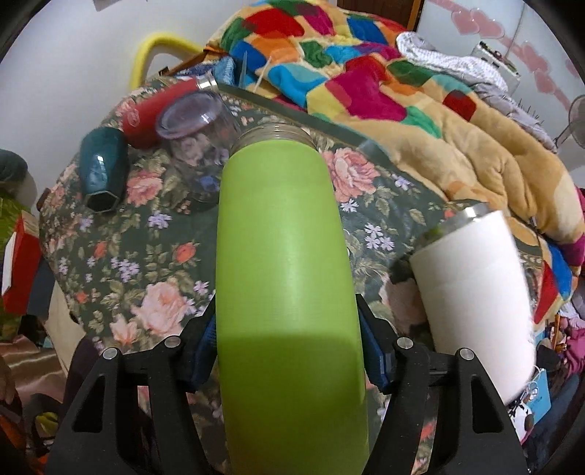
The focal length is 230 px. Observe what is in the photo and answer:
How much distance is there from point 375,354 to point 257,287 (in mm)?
51

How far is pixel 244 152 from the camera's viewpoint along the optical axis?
0.334ft

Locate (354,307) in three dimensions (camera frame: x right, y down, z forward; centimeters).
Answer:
(2.8, 2.7, 8.5)

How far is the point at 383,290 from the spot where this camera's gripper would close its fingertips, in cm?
8.1

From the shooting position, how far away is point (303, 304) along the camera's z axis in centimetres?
7.4

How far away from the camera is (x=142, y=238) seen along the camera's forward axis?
190mm

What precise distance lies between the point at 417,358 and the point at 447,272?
2.68 inches

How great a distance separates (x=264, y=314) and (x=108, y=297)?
0.202m

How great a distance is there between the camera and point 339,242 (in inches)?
3.66

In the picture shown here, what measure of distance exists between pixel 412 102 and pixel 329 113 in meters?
0.206

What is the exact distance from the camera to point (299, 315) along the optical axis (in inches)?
2.86

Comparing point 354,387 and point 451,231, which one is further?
point 451,231

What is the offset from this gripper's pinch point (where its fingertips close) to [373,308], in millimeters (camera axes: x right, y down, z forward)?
(65, 14, 28)

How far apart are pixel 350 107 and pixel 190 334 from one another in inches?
15.63

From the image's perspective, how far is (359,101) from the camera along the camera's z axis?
335 millimetres

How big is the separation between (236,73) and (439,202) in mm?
484

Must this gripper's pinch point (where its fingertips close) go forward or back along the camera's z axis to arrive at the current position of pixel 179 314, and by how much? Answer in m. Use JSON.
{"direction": "forward", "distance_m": 0.035}

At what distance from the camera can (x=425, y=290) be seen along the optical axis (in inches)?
5.06

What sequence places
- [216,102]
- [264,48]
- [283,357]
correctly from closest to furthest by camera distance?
[283,357], [216,102], [264,48]

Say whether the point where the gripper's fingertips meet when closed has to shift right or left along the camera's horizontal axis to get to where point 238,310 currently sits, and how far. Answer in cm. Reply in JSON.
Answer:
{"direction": "left", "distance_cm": 1.8}

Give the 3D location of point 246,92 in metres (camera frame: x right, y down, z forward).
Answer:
(-0.078, -0.299, 0.377)

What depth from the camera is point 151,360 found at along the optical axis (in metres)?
0.062

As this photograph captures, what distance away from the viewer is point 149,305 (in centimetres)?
16.8

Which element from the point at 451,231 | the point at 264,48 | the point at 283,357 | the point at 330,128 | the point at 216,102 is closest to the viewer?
the point at 283,357

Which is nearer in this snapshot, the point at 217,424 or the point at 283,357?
the point at 283,357

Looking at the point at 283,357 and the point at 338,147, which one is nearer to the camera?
the point at 283,357

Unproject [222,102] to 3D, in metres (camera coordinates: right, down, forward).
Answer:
(-0.045, -0.099, 0.135)
